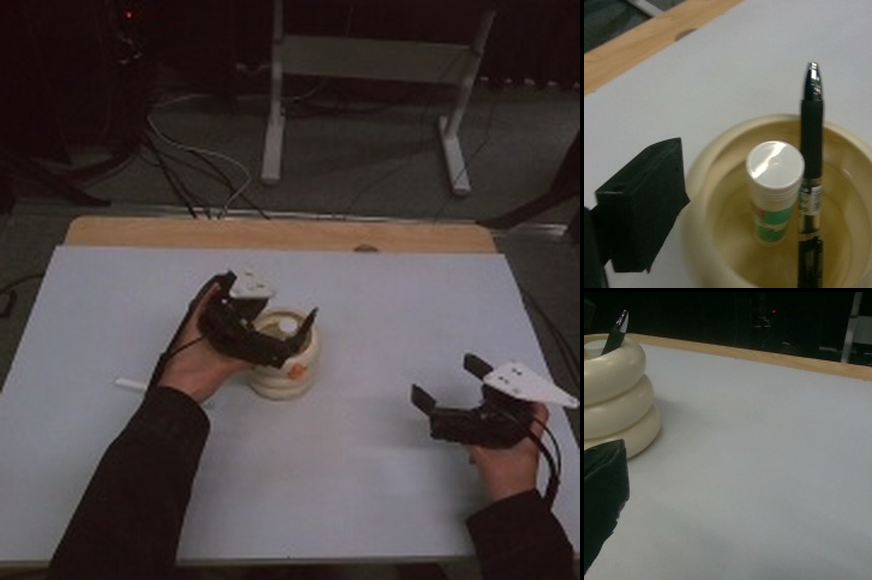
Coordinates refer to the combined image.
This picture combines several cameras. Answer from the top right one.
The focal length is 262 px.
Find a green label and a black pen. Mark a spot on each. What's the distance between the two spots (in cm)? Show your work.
Green label: at (776, 216), depth ≈ 13.2 cm
Black pen: at (811, 156), depth ≈ 12.4 cm
Difference across the image ≈ 3.5 cm
Depth difference = 13.2 − 12.4 = 0.8 cm
Distance = √(difference across the image² + depth difference²) = √(3.5² + 0.8²) = 3.6 cm
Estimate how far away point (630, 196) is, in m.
0.063
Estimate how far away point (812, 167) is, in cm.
12.6
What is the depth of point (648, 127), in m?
0.251
